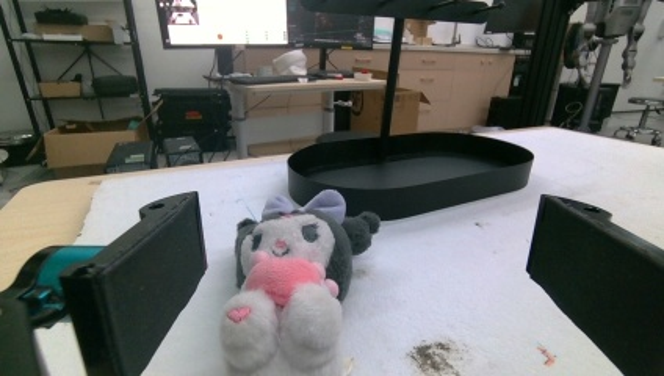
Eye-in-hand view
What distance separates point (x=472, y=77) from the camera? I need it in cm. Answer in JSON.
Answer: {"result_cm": 295.2}
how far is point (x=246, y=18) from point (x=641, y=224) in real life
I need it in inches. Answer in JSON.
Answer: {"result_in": 65.6}
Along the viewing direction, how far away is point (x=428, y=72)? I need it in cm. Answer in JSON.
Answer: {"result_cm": 273.4}
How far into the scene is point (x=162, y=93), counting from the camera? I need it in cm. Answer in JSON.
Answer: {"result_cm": 240.0}
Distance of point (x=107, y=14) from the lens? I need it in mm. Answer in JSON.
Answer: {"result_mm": 2387}
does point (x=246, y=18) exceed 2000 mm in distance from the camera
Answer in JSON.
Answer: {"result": false}
